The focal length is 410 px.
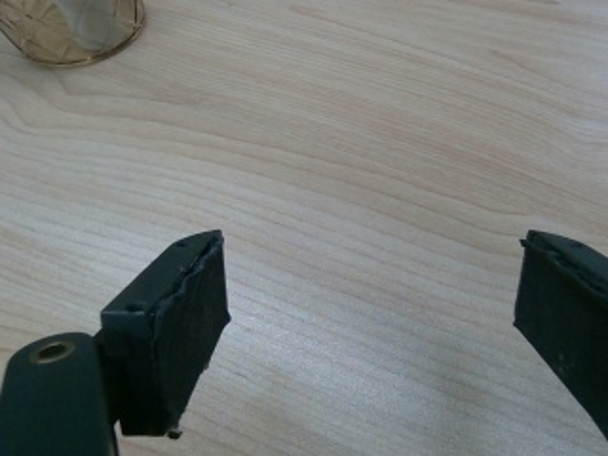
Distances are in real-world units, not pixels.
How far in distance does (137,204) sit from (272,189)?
5.5 cm

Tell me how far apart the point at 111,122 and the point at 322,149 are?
10.2cm

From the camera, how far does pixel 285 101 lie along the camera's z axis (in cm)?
19.8

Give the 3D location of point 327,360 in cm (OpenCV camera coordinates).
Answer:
(0.8, 4.3, 13.3)

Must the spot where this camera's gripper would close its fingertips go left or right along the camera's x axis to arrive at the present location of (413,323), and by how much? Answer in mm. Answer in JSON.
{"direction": "right", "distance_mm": 19}

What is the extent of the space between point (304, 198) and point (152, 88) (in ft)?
0.342

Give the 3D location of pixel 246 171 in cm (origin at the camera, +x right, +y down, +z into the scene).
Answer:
(-2.4, -2.4, 17.7)

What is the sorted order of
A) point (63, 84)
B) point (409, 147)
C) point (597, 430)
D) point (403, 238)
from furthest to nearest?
1. point (63, 84)
2. point (409, 147)
3. point (403, 238)
4. point (597, 430)

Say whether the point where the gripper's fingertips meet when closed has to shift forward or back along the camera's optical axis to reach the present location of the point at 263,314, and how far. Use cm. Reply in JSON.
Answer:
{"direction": "forward", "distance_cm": 3.2}

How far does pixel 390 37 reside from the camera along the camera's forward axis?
0.711 ft

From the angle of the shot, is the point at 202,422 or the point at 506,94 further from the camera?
the point at 506,94

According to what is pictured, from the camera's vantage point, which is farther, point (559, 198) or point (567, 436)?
point (559, 198)

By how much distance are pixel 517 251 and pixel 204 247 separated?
0.114m

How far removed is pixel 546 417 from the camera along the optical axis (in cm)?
11.7

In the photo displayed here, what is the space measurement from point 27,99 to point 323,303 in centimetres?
18.4

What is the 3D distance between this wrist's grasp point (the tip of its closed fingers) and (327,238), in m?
0.046

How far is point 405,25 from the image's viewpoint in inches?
8.70

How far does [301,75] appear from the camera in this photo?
207 mm

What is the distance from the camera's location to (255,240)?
6.27 inches

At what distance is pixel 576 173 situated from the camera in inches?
6.31

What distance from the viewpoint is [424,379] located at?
127mm

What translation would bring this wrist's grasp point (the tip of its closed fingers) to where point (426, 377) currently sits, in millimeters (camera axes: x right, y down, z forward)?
(21, 40, 15)

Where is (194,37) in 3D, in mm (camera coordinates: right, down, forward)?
(-59, -105, 231)

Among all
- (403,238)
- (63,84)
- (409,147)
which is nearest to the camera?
(403,238)

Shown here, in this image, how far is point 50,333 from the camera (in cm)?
14.8

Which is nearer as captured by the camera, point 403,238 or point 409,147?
point 403,238

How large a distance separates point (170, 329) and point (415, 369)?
8.6cm
